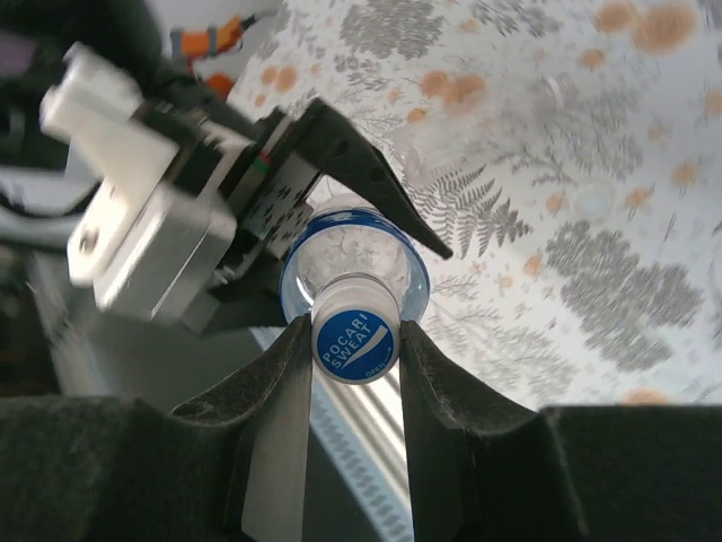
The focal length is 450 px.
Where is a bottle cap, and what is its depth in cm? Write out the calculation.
Position in the image: (354, 313)
Opposite edges: (355, 277), (355, 383)
Apparent span = 383 − 277 = 106 px
True span ≈ 3.5 cm
Distance from the camera = focal length × true span / apparent span = 450 × 3.5 / 106 = 14.9 cm
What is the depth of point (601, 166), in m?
0.375
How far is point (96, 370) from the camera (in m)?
0.815
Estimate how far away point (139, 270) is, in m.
0.124
